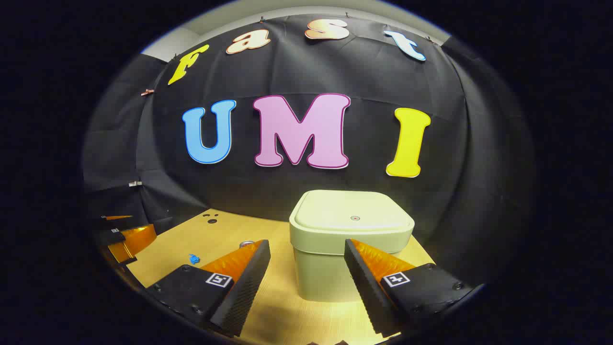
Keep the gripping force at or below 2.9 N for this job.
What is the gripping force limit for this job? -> The gripping force limit is 2.9 N.
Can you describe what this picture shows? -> A gripper with two orange and black fingers is at a pale green lidded container on a wooden surface, in front of a black backdrop with colorful letters.
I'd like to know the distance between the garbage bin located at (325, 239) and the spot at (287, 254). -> It comes to 38.9 cm.
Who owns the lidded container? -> Can't tell from the photo.
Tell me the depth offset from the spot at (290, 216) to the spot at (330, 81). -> My estimate is 20.7 cm.
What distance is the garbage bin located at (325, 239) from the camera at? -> I'd say 17.9 cm.
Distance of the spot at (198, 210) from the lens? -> Roughly 76.5 cm.
